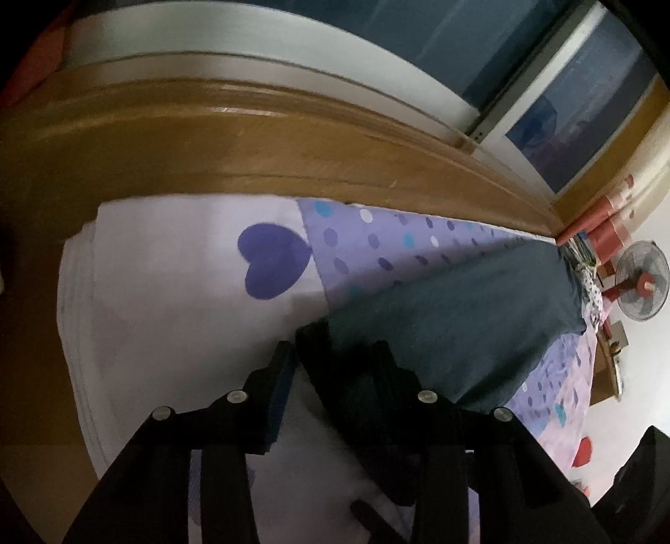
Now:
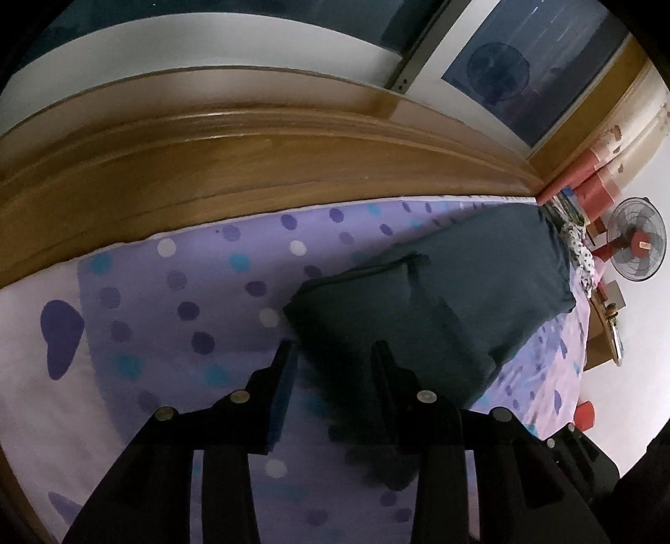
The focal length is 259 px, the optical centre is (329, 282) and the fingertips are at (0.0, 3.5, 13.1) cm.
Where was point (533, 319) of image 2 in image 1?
[546, 342]
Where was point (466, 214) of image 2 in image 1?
[512, 243]
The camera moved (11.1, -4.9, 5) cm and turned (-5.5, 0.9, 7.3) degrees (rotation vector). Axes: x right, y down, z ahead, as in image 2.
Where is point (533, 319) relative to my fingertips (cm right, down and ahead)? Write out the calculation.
In image 1: (546, 342)
Lens distortion: too large to triangulate
Estimated depth ≈ 23.9 cm
Right of the camera ≈ 24.7 cm
Down from the camera ≈ 4.5 cm
From the fingertips = (right, down, depth) − fingertips = (24.7, 4.5, 23.9) − (0.0, 3.5, 13.1) = (24.7, 1.0, 10.8) cm
Between the fingers? no
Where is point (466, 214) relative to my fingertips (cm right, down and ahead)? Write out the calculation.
In image 1: (512, 243)
Lens distortion: too large to triangulate
Estimated depth ≈ 28.8 cm
Right of the camera ≈ 17.4 cm
Down from the camera ≈ -8.6 cm
From the fingertips = (right, down, depth) − fingertips = (17.4, -8.6, 28.8) − (0.0, 3.5, 13.1) = (17.4, -12.1, 15.7) cm
Between the fingers? no
